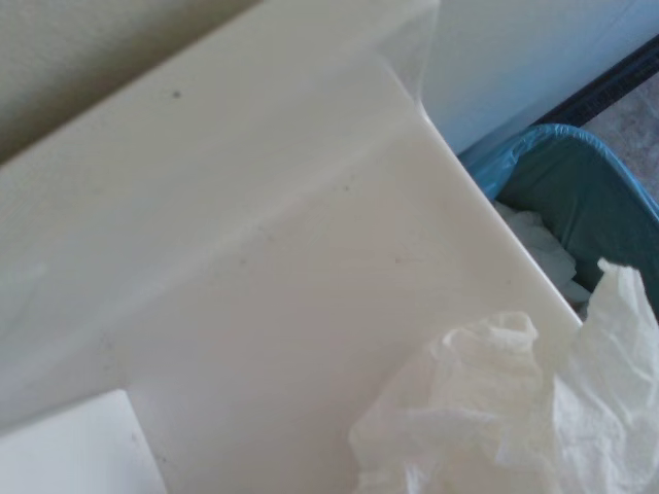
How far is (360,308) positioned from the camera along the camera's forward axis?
0.174m

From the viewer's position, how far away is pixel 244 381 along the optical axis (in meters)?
0.171

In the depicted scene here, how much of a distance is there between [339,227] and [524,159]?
569mm

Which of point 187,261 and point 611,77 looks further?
point 611,77

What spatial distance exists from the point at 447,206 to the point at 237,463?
0.092 meters

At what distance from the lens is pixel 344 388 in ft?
0.561

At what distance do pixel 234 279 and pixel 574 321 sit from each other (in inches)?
3.73

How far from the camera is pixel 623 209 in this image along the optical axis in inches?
26.07

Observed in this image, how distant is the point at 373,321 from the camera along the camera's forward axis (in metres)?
0.173

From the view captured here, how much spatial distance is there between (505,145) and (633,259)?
22.1cm

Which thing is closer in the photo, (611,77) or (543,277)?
(543,277)

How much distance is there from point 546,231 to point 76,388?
2.490 feet

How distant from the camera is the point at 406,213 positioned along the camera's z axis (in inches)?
6.93

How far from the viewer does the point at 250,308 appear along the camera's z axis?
6.83 inches

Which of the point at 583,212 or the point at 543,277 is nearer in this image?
the point at 543,277

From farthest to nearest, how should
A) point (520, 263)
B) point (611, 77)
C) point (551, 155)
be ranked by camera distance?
point (611, 77) → point (551, 155) → point (520, 263)

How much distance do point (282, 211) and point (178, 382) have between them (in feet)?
0.182

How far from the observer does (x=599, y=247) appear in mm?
761

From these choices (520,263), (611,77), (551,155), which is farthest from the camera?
(611,77)

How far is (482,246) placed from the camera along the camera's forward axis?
173mm

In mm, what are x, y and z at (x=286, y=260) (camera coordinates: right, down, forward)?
(-15, 3, 175)

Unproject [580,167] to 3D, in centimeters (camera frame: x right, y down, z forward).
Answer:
(26.3, -9.1, 67.5)

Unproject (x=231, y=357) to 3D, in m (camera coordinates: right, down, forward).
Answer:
(-0.030, 0.030, 0.172)
